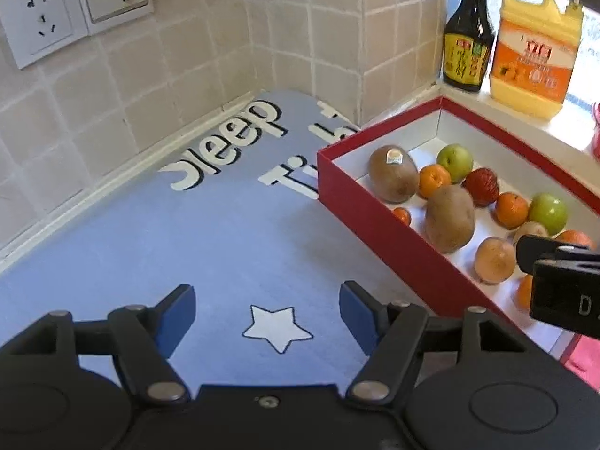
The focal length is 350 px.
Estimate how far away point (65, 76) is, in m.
0.32
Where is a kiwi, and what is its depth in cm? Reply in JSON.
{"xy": [393, 171], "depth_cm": 34.6}
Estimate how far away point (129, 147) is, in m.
0.42
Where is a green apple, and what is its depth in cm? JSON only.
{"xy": [455, 159], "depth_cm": 35.9}
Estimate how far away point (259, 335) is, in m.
0.29
